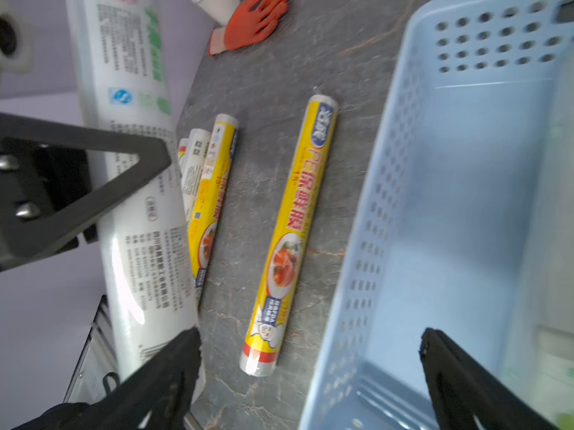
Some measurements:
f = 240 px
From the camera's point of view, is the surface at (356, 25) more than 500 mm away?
no
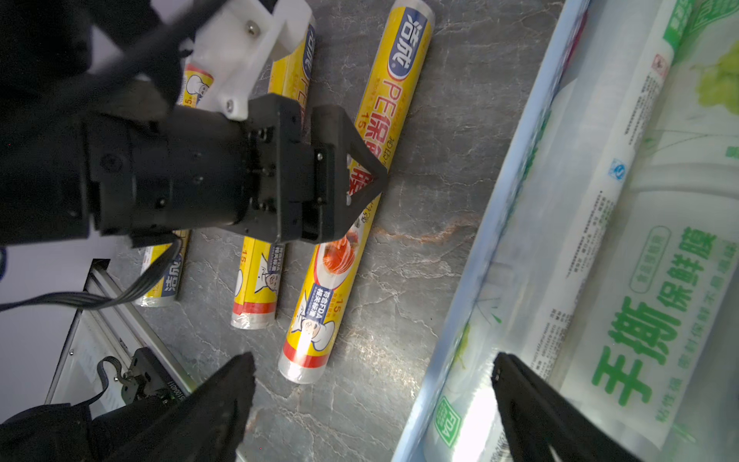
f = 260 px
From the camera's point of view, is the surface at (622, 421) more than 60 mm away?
yes
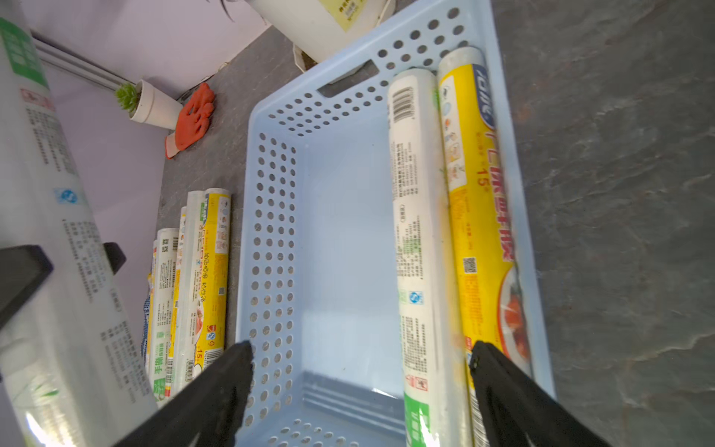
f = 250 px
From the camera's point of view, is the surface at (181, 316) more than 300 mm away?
yes
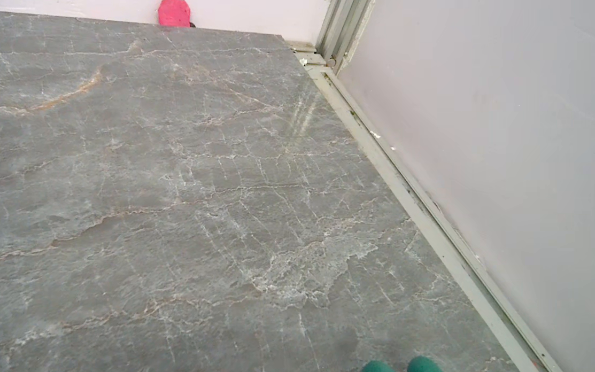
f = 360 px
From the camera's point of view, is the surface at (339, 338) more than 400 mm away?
no
